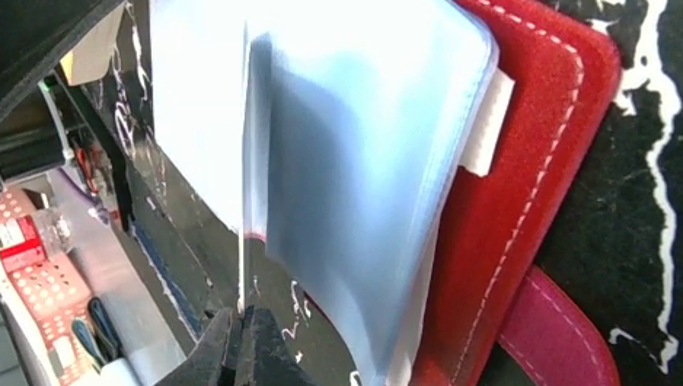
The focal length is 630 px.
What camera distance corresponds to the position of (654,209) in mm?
93

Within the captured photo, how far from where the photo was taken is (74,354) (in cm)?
79.9

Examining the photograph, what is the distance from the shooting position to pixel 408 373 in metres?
0.14

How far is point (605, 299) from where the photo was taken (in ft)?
0.34

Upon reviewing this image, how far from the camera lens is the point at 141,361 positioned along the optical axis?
622 millimetres

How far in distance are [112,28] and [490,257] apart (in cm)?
22.7

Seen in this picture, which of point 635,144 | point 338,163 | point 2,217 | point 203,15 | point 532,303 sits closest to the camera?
point 635,144

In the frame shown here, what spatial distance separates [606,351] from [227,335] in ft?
0.22

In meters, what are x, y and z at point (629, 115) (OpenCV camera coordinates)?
(0.039, -0.010, 0.092)

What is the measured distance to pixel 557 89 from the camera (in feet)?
0.32

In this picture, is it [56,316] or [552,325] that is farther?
[56,316]

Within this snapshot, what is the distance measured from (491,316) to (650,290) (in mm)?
29

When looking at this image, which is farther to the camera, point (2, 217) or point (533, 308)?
point (2, 217)

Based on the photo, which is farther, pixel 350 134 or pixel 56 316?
pixel 56 316

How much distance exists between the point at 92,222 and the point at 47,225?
248 mm

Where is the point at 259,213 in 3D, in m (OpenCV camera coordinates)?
(-0.022, 0.005, 0.165)

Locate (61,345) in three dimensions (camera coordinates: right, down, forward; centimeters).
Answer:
(-36.9, 20.1, 78.7)

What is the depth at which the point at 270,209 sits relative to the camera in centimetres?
16.2

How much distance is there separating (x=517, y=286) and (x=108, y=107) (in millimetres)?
297

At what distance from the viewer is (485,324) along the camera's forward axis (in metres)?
0.12

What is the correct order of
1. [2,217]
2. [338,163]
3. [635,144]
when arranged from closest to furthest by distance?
1. [635,144]
2. [338,163]
3. [2,217]

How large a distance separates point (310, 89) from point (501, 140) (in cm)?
4.8

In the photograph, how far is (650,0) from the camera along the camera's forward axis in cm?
8.5
